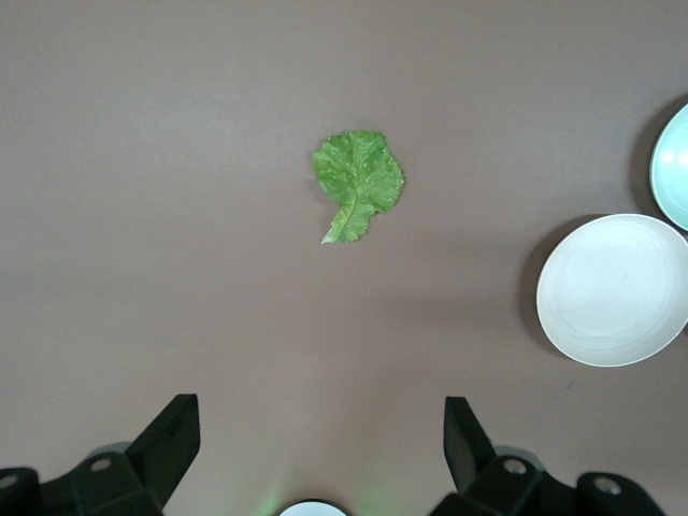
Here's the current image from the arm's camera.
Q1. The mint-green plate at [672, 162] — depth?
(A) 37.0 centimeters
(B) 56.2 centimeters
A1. B

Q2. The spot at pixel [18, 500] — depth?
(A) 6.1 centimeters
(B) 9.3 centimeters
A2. B

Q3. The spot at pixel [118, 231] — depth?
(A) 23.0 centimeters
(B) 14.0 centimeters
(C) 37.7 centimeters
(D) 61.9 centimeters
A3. D

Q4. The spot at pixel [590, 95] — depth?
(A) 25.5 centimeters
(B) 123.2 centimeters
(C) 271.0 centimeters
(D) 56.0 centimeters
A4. D

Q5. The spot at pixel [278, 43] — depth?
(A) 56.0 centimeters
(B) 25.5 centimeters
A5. A

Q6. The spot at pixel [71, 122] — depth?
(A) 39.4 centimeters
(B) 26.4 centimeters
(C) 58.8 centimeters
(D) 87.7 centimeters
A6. C

